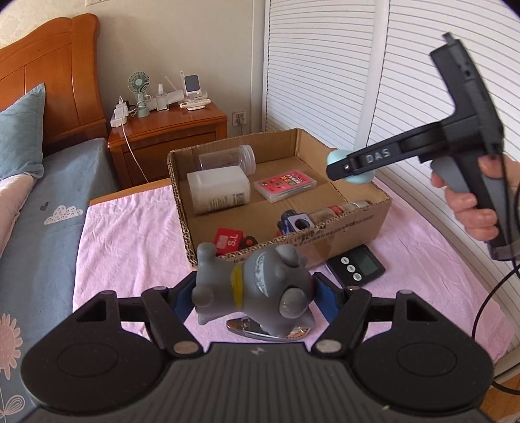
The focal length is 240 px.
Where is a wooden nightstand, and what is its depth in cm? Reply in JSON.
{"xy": [161, 132], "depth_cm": 80.6}
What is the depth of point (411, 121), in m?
0.491
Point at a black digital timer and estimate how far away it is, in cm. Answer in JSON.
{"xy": [356, 266], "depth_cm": 28.5}
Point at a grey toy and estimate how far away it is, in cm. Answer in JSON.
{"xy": [271, 287], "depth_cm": 11.5}
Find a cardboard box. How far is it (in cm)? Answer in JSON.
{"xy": [293, 149], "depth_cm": 46.7}
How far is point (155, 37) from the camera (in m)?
0.840
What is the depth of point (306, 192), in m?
0.375
